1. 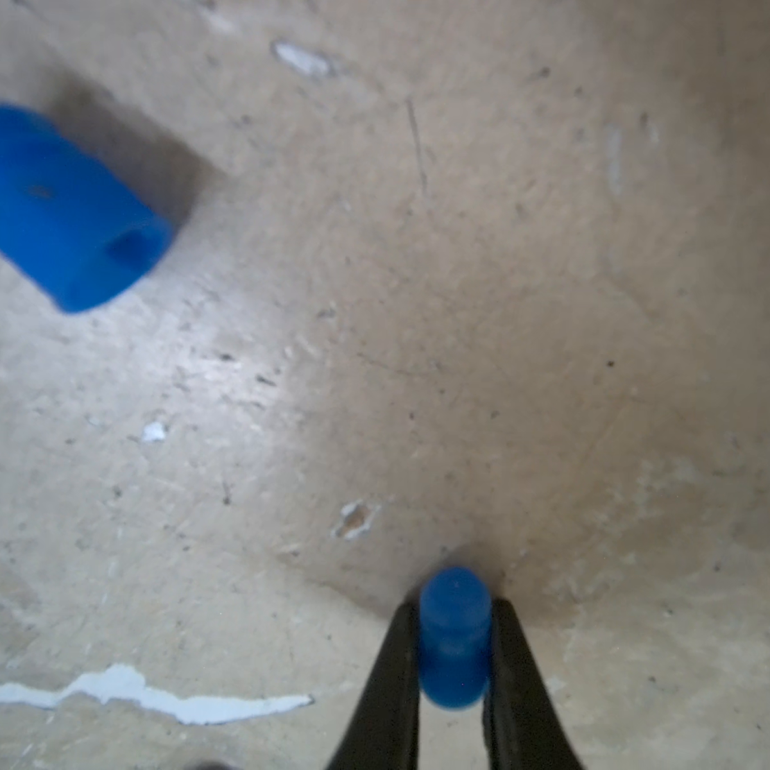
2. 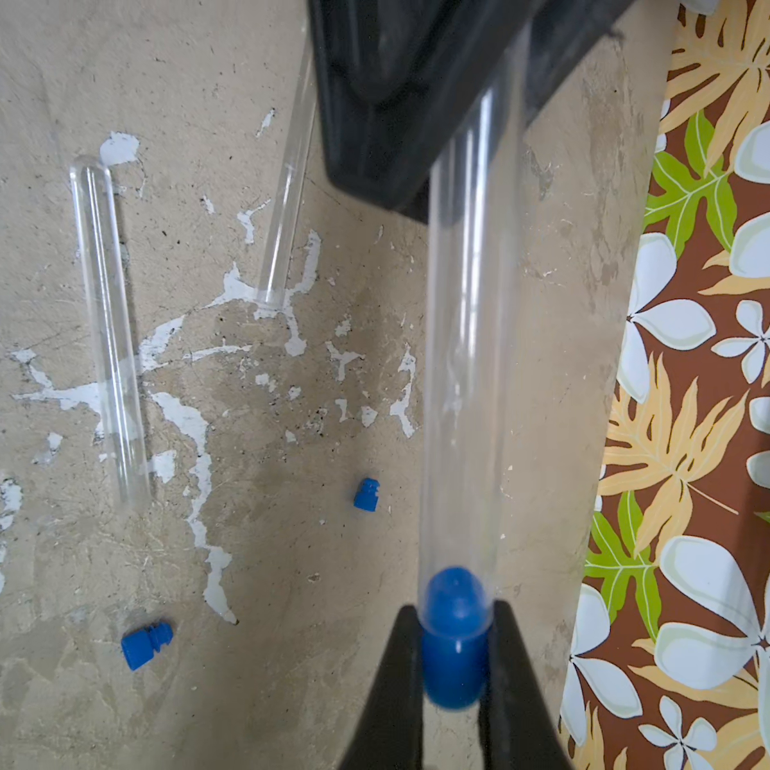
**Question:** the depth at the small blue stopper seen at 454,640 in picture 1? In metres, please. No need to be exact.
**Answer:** approximately 0.08 metres

